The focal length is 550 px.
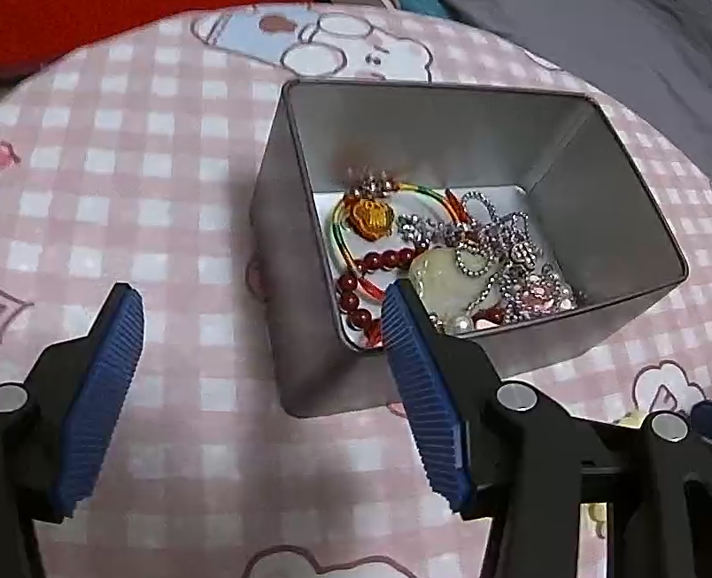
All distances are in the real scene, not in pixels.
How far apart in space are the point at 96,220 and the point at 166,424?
8.3 cm

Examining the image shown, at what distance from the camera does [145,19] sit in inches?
36.84

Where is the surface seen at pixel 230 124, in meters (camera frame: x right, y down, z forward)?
(-0.056, -0.074, 0.234)

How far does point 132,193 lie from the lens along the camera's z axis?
20.2 centimetres

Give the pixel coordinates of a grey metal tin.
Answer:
(596, 176)

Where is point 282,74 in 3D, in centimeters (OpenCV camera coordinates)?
(-3.6, -10.6, 25.6)

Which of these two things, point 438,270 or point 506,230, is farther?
point 506,230

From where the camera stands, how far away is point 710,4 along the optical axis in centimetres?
118.6

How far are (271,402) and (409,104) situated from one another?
11.5 cm

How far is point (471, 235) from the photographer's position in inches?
9.20

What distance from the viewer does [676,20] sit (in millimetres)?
975

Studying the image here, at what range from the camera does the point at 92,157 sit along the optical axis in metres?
0.20

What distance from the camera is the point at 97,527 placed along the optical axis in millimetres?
146

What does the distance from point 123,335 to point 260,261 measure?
0.10 meters

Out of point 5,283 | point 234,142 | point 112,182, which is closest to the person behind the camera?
point 5,283

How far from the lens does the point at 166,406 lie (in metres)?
0.17

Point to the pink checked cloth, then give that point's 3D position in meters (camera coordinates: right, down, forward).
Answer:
(118, 176), at (-0.096, -0.043, 0.203)

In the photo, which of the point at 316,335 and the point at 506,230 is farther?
the point at 506,230

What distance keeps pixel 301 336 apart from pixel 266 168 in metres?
0.07
